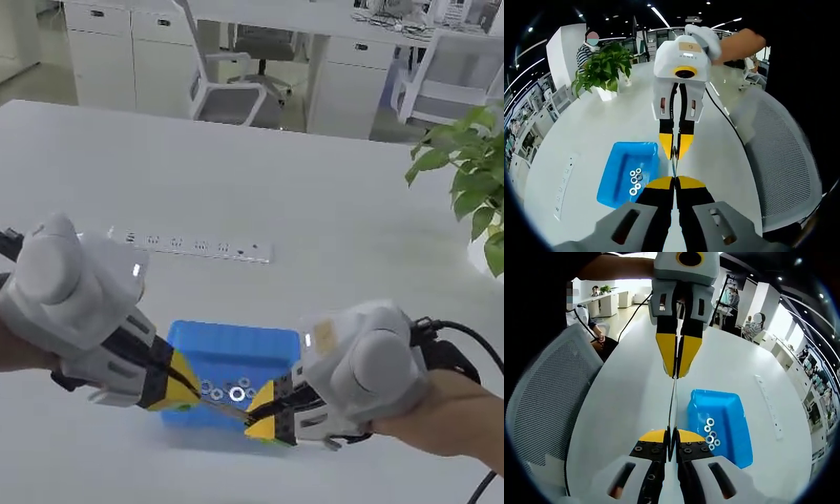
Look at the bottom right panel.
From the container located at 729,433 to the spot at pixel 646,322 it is 62 centimeters.
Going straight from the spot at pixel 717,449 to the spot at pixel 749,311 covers 459 centimeters.
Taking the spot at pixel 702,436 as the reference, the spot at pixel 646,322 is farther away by 34 centimeters.
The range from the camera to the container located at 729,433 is 21 centimeters.
